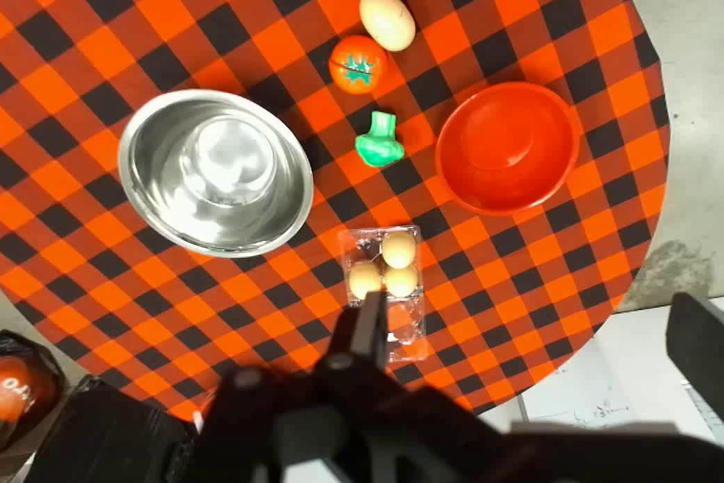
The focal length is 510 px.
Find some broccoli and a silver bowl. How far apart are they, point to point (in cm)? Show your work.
Broccoli: pixel (380, 139), depth ≈ 56.4 cm
Silver bowl: pixel (216, 174), depth ≈ 59.6 cm
Difference in the image plane ≈ 19.7 cm
Depth difference = 59.6 - 56.4 = 3.2 cm
Straight-line distance = √(difference in the image plane² + depth difference²) = √(19.7² + 3.2²) = 20.0 cm
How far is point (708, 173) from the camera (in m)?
1.423
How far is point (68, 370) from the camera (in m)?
1.636
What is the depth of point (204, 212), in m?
0.598
